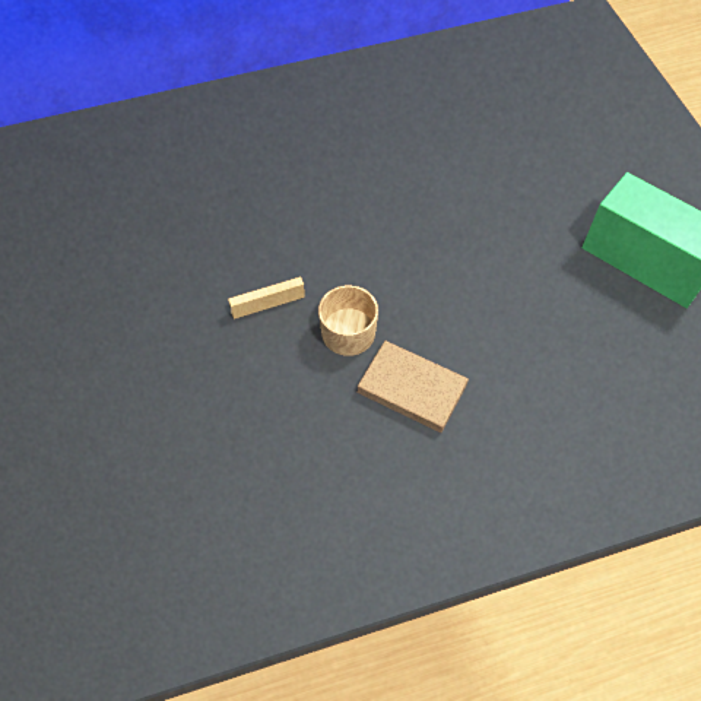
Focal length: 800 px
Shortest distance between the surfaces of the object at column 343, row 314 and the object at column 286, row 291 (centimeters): 3.1 centimeters
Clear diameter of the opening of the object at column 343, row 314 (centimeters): 4.8 centimeters
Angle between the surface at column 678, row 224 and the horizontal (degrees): 0°
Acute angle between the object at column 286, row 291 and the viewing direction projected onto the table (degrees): 70°
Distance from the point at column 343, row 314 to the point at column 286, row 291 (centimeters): 5.6 centimeters
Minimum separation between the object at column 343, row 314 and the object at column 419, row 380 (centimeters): 1.1 centimeters
